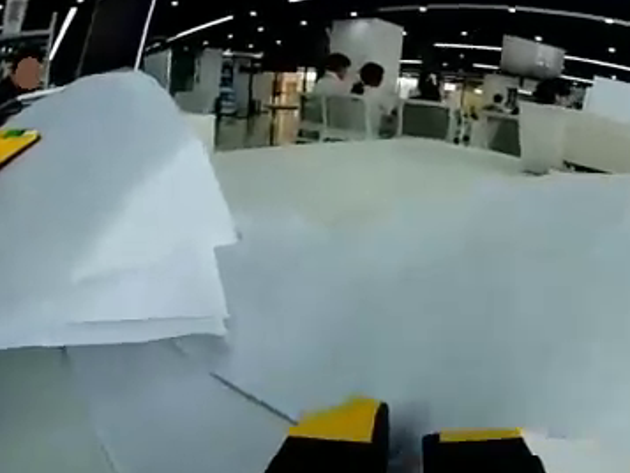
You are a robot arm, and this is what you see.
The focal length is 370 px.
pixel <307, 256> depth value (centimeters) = 24
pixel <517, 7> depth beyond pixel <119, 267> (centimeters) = 364
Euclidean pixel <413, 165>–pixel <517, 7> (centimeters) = 496
